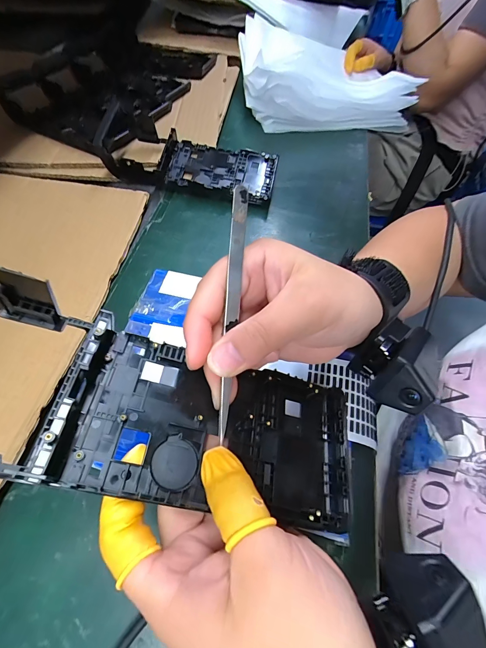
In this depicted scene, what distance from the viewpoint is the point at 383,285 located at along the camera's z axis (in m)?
0.179

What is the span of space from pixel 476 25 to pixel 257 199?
20.95 inches

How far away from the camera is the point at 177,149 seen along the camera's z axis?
0.401 meters

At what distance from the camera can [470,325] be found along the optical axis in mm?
324

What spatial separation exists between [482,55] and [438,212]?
0.518m

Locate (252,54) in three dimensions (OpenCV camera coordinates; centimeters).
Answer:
(1.4, -46.5, 52.2)

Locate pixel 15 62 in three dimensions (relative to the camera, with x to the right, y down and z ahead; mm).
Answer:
(-488, -556, 620)

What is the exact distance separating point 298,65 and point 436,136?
47.5 centimetres

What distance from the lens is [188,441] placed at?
0.148 meters

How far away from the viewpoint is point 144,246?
340 millimetres

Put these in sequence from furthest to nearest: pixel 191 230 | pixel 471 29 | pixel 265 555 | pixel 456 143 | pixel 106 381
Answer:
1. pixel 456 143
2. pixel 471 29
3. pixel 191 230
4. pixel 106 381
5. pixel 265 555

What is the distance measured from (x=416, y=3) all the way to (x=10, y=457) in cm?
85.9

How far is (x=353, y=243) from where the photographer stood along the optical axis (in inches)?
14.66

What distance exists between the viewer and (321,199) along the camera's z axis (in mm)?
409

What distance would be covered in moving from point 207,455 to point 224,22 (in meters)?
0.846

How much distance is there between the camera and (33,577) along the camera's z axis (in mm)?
187

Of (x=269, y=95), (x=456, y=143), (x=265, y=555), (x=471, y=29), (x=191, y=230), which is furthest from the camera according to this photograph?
(x=456, y=143)

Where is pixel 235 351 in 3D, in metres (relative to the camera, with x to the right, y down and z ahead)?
(-0.004, 0.013, 0.140)

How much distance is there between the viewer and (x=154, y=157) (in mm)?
419

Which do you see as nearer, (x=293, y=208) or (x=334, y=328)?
(x=334, y=328)

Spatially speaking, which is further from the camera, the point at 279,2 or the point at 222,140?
the point at 279,2

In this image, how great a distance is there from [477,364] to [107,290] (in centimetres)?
32.4

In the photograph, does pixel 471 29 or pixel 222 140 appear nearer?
pixel 222 140
